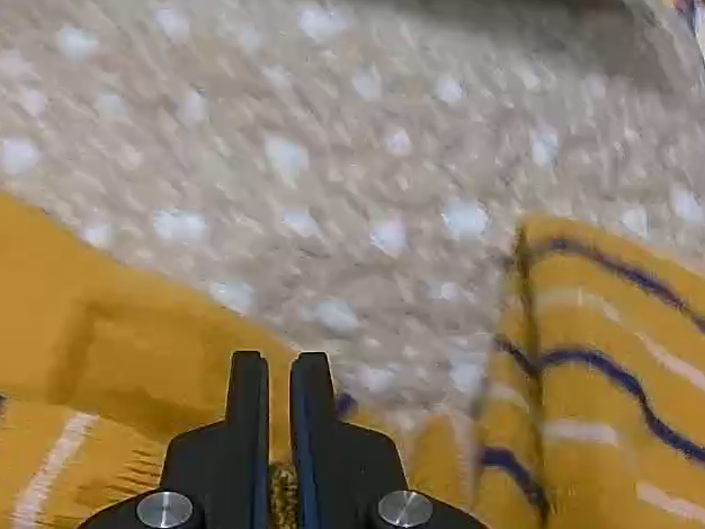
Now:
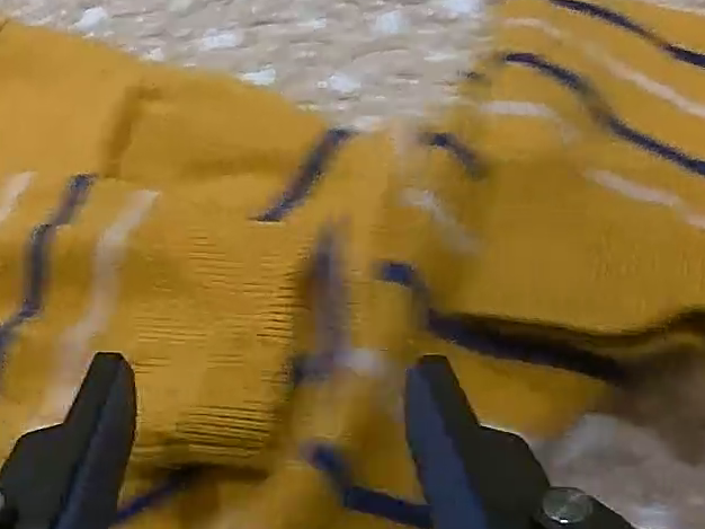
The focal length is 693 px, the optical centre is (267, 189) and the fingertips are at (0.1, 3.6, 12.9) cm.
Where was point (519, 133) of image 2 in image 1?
[586, 462]
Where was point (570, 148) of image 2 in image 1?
[629, 471]
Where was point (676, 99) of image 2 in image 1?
out of view
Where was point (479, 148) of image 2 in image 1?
[544, 476]
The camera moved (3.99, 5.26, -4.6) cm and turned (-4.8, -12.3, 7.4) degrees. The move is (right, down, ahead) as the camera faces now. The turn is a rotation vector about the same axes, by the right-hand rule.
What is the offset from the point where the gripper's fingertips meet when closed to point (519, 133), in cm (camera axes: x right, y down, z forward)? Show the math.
Same point in image 1: (586, 462)
Lens distortion: too large to triangulate
Depth ≈ 16.3 cm
Right of the camera ≈ 6.2 cm
Down from the camera ≈ -1.4 cm
From the fingertips = (right, down, depth) - fingertips = (6.2, -1.4, 16.3) - (0.1, 3.6, 12.9) = (6.1, -5.0, 3.4) cm
Between the fingers? no
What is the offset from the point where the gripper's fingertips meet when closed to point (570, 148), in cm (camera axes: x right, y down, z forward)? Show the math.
Same point in image 1: (629, 471)
Lens distortion: too large to triangulate
Depth ≈ 16.3 cm
Right of the camera ≈ 7.6 cm
Down from the camera ≈ -1.0 cm
From the fingertips = (right, down, depth) - fingertips = (7.6, -1.0, 16.3) - (0.1, 3.6, 12.9) = (7.5, -4.6, 3.4) cm
Between the fingers? no
